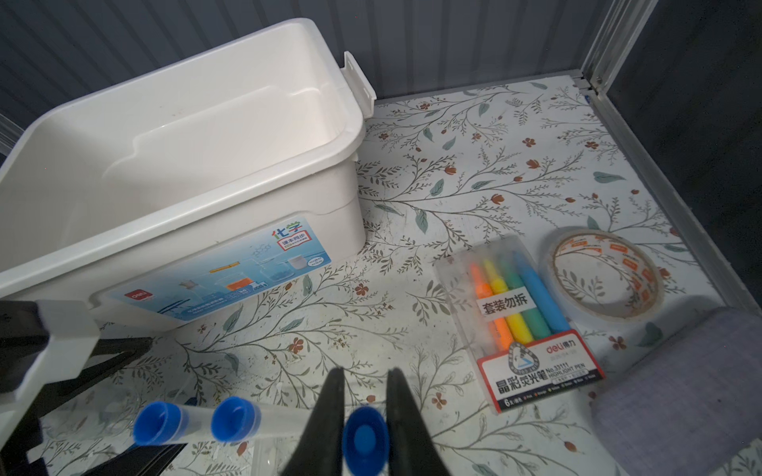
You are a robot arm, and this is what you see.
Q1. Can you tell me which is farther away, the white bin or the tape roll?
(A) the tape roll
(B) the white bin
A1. (B) the white bin

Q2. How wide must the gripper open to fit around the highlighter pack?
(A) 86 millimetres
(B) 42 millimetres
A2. (A) 86 millimetres

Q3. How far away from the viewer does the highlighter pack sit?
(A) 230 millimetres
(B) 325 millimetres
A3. (A) 230 millimetres

